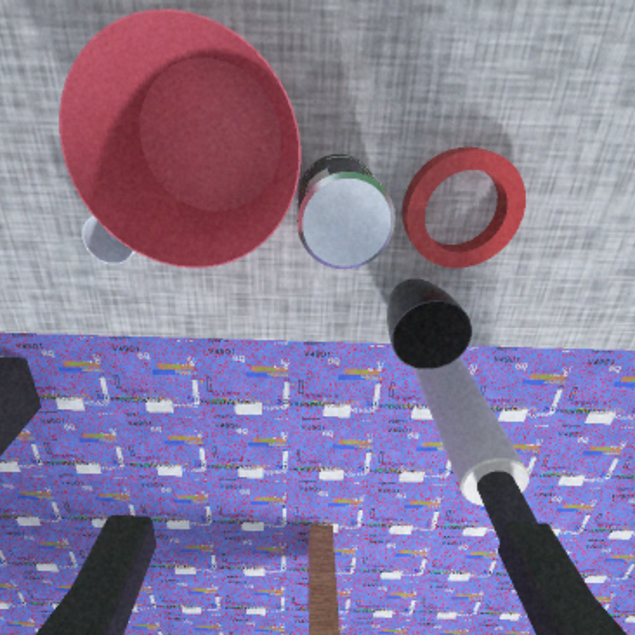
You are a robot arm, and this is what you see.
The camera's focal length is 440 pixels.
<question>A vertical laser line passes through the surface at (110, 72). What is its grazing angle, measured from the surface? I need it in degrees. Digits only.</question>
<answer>9</answer>
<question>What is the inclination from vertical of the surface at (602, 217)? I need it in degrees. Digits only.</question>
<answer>90</answer>
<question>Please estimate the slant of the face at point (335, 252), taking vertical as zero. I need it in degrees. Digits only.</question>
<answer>90</answer>
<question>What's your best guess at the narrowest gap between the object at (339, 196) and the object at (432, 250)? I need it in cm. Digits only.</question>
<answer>2.8</answer>
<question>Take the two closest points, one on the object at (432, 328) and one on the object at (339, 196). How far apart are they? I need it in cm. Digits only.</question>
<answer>6.8</answer>
